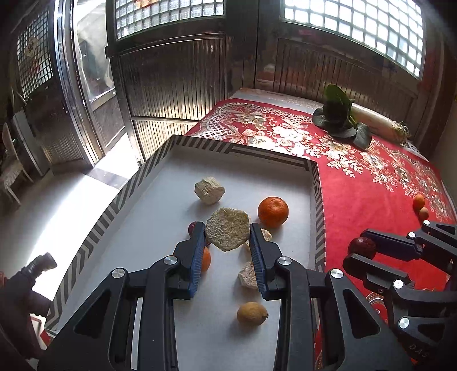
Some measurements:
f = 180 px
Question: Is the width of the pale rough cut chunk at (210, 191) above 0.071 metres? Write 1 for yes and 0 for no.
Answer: 0

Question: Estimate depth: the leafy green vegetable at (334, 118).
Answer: 0.350 metres or so.

